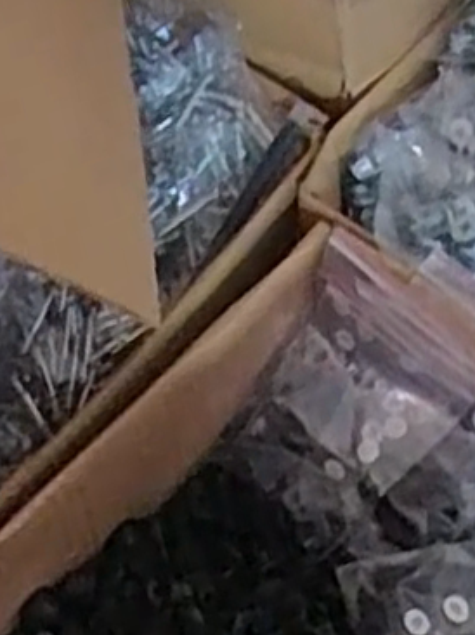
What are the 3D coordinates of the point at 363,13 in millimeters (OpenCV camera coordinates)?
(60, -143, 505)

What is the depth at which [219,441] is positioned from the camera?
0.518m

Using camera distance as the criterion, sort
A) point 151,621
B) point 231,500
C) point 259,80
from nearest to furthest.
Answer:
point 151,621 → point 231,500 → point 259,80

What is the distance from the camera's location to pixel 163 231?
522 mm

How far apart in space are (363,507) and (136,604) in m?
0.107

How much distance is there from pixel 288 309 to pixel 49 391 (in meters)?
0.112

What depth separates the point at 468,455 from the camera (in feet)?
1.563

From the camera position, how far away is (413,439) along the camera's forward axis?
48.4 centimetres

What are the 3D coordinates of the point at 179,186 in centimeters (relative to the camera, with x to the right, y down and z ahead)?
(-2.8, -6.3, 52.3)

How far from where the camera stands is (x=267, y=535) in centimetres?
49.6

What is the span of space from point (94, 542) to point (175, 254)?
13.9 cm

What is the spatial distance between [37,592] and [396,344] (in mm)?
181

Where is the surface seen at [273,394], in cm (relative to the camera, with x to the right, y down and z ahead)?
(1.6, 3.5, 50.9)

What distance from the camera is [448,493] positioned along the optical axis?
18.82 inches

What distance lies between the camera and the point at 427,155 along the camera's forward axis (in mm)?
535

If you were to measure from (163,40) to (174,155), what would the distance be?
0.068 m

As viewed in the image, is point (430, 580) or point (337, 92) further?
point (337, 92)

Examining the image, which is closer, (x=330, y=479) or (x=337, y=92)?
(x=330, y=479)

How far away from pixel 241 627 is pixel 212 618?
0.013m

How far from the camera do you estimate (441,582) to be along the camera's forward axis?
46.6cm

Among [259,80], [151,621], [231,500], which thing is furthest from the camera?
[259,80]

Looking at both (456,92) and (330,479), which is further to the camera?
(456,92)

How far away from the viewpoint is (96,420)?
43.5 cm
